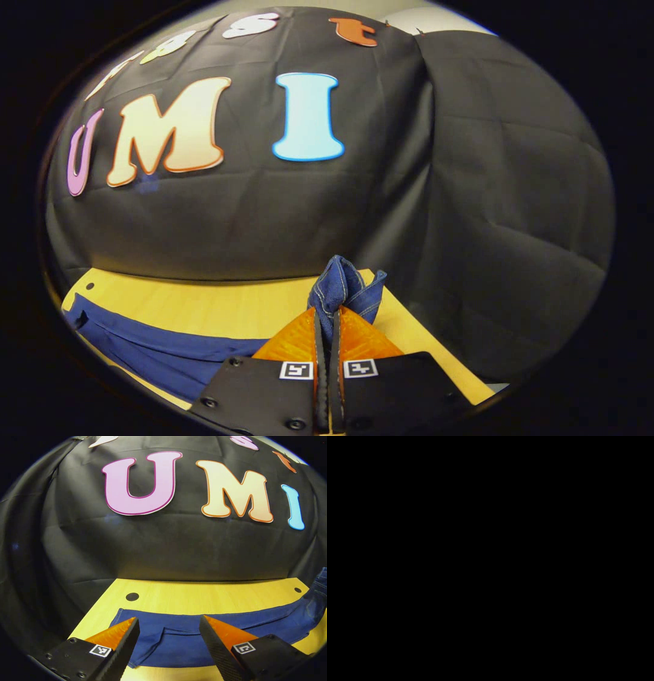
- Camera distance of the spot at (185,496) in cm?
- Roughly 39.2 cm
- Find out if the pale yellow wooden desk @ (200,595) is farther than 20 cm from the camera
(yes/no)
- Yes
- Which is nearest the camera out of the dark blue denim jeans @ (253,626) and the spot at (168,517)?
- The dark blue denim jeans @ (253,626)
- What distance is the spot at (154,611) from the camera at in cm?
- Roughly 42.0 cm
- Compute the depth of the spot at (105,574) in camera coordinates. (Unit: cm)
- Roughly 61.1 cm
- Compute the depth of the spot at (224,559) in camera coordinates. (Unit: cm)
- Roughly 50.6 cm
